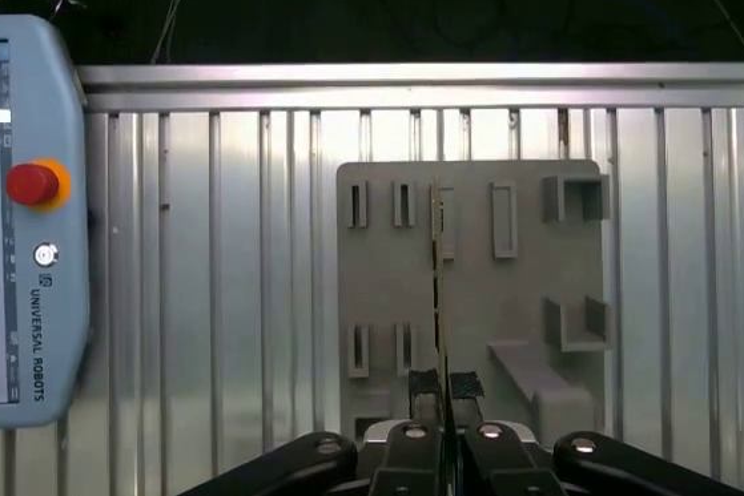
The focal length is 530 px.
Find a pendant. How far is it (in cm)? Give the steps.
Position in the image: (32, 228)
Edges: (37, 17), (37, 426)
Size in pixels = 426 - 17 = 409 px
True size ≈ 29.4 cm
Depth = focal length × true size / size in pixels = 530 × 29.4 / 409 = 38.1 cm
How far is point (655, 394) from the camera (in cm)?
42.1
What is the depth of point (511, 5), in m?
1.273
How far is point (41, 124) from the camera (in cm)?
37.2
